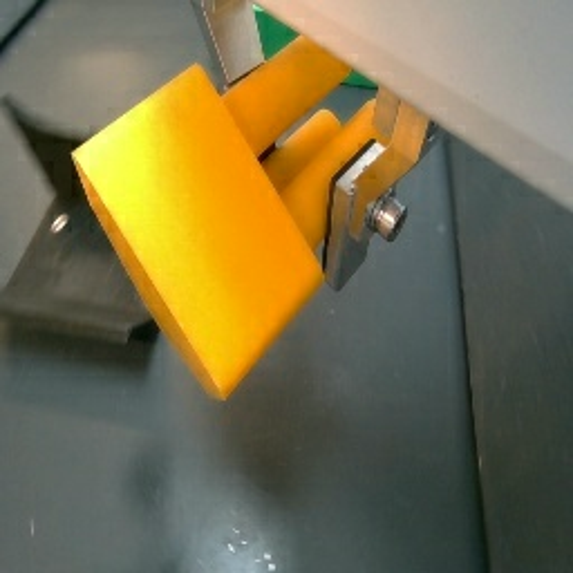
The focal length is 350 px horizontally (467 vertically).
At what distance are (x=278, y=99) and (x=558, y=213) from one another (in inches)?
7.24

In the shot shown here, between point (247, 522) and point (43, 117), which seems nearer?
point (247, 522)

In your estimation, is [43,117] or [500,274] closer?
[500,274]

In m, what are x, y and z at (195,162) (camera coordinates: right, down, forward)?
(-0.025, -0.028, 0.105)

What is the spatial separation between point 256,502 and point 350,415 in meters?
0.067

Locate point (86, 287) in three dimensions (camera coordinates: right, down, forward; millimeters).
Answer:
(-140, 1, 250)

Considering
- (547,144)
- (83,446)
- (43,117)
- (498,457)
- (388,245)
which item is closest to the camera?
(547,144)

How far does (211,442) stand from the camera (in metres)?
0.209

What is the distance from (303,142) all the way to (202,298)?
78 millimetres

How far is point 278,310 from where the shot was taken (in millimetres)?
105

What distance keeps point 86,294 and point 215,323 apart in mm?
190

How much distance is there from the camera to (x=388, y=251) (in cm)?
26.6

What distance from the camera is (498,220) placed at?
0.237m

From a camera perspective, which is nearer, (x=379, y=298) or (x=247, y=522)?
(x=247, y=522)

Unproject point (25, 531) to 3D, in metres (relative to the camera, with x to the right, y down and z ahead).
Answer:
(-0.140, 0.101, 0.191)

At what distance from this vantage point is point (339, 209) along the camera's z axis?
116 millimetres

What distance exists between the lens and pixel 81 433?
21.3 centimetres

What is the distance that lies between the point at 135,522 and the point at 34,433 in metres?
0.081

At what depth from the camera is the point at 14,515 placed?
0.194m

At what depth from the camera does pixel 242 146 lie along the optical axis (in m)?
0.110

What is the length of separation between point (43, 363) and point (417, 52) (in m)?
0.260

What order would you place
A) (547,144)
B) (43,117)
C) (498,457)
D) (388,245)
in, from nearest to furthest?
(547,144) < (498,457) < (388,245) < (43,117)

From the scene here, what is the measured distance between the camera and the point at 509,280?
21.6 cm
